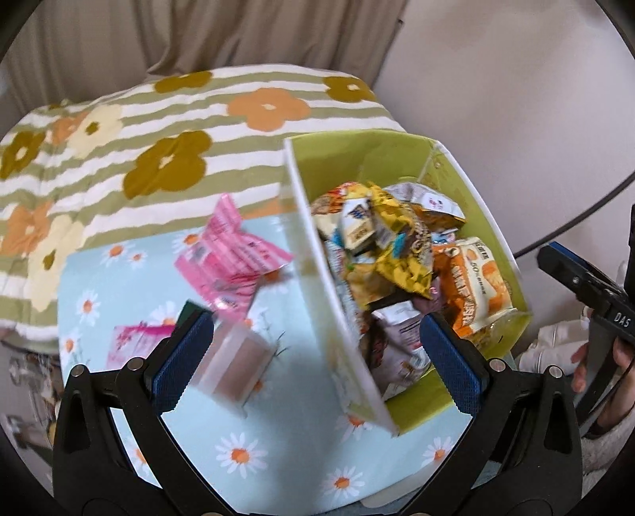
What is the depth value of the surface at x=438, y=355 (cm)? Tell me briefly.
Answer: Close to 8.7 centimeters.
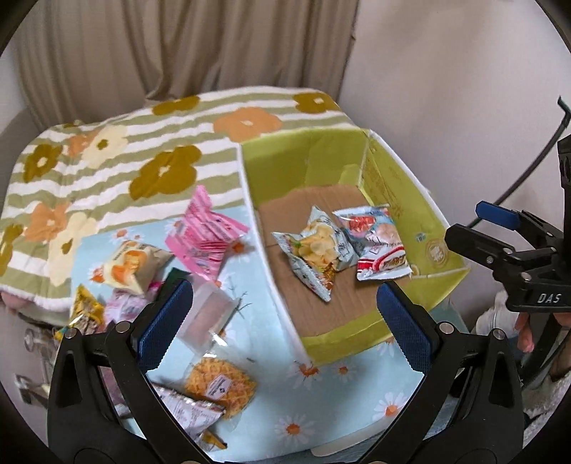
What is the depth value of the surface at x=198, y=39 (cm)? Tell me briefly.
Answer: Close to 82.3 centimeters.
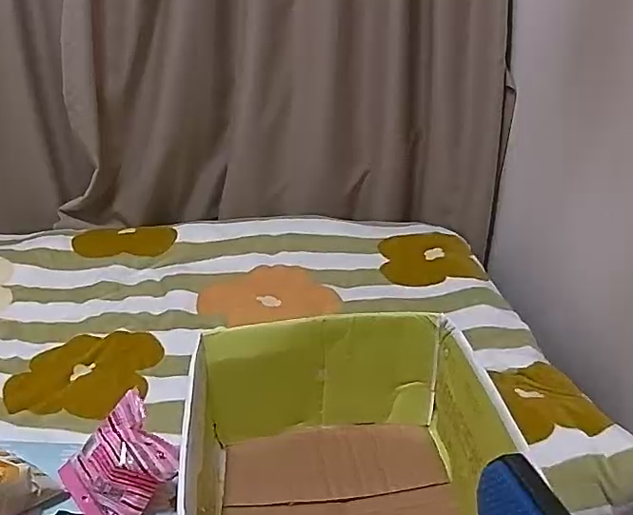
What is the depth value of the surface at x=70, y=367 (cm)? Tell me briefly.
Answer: Close to 97.2 centimeters.
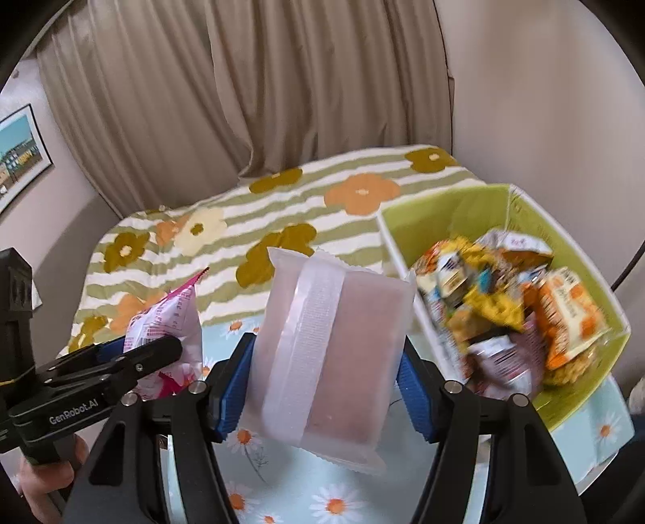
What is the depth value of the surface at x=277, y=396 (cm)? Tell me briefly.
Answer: Close to 8.7 centimeters.
